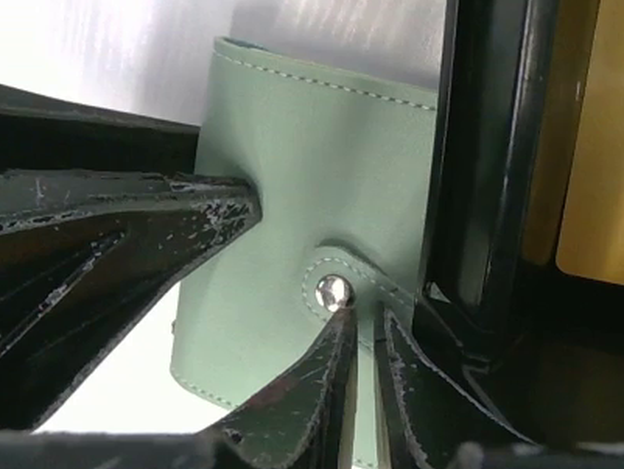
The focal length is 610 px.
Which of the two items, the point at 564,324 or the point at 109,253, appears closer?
the point at 564,324

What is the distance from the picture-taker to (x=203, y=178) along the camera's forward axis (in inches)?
6.08

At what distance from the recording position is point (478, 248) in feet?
0.355

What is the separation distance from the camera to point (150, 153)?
164mm

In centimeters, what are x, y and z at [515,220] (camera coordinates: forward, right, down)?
(10.1, 3.5, -0.2)

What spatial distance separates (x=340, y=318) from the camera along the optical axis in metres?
0.133

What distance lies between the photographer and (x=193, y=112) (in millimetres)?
178

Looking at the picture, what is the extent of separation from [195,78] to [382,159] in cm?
6.4

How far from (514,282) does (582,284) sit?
30 mm

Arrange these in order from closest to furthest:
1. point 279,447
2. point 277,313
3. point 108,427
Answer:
1. point 279,447
2. point 277,313
3. point 108,427

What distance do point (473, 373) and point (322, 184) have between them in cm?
6.3

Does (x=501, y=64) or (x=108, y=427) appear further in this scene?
(x=108, y=427)

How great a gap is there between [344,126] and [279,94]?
0.062ft

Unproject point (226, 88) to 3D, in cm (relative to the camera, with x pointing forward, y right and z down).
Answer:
(15.7, -2.1, -3.7)

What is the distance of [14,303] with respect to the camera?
135mm

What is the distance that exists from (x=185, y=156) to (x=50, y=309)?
0.054m

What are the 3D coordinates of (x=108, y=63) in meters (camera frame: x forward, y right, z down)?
(0.186, -0.060, -0.050)

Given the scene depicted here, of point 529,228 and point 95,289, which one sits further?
point 95,289

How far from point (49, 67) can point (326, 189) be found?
0.346ft

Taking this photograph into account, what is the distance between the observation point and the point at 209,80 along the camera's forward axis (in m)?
0.161

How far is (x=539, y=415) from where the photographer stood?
0.306 ft

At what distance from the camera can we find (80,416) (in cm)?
25.1

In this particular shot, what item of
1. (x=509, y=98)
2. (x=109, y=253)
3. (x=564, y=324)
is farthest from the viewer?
(x=109, y=253)
